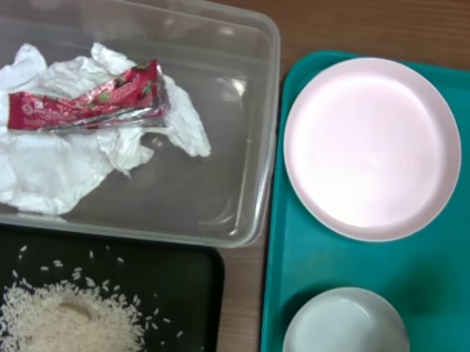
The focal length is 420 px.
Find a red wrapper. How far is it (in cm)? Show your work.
Location: (86, 99)
Opposite edges: (8, 123), (164, 87)
Apparent span = √((164 - 8)² + (123 - 87)²) = 160 px
Physical span ≈ 13.2 cm
Depth = focal length × physical span / apparent span = 420 × 13.2 / 160 = 34.6 cm
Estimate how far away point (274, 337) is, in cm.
41.9
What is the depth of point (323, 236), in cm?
43.3
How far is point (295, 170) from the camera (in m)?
0.418
